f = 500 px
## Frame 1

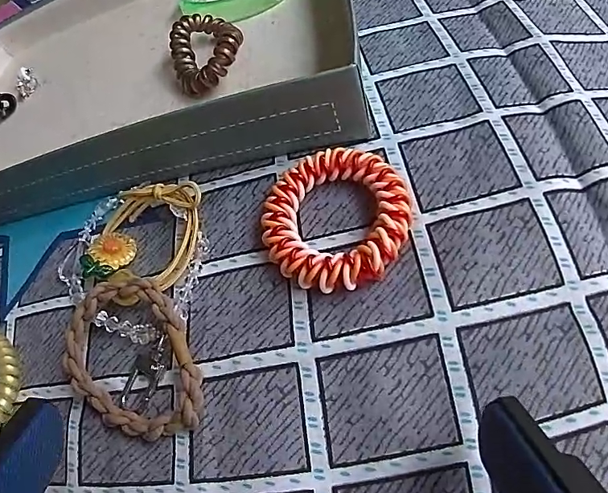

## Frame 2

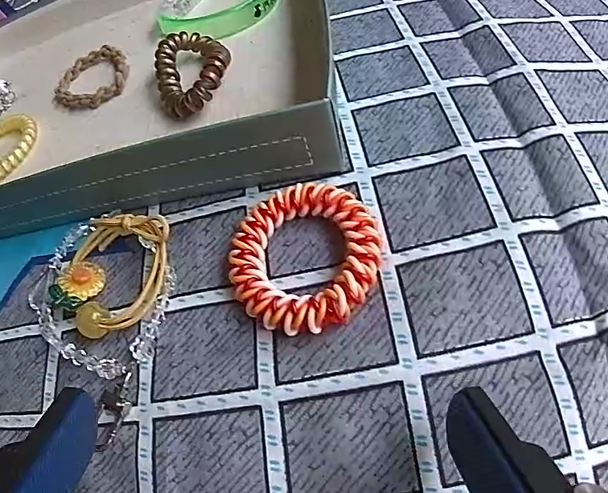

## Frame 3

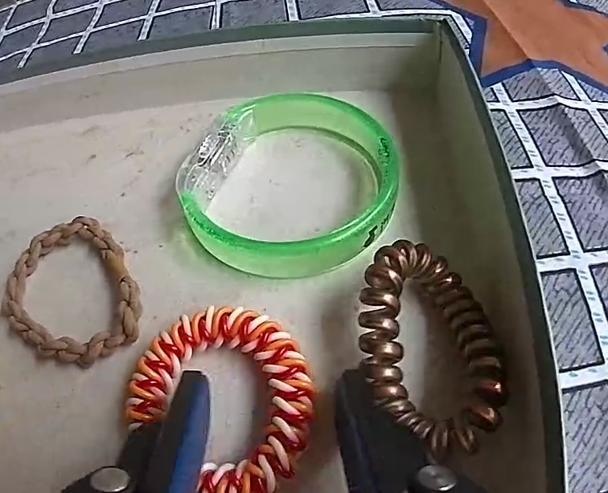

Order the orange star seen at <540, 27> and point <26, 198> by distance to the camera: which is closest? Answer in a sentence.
Point <26, 198> is in front.

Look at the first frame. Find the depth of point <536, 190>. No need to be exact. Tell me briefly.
Approximately 16 cm.

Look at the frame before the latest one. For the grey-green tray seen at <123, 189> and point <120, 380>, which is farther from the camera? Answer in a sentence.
I think the grey-green tray seen at <123, 189>.

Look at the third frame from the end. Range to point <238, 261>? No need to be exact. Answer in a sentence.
It's roughly 17 cm from the lens.

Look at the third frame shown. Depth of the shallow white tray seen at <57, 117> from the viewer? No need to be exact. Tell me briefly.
Roughly 21 cm from the viewpoint.

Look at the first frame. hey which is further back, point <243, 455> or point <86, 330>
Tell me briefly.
point <86, 330>

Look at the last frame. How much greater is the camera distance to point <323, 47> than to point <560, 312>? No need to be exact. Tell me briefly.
Just about 5 cm.

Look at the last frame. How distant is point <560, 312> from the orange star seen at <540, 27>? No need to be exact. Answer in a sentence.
They're about 17 cm apart.

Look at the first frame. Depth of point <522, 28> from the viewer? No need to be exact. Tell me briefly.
About 20 cm from the camera.

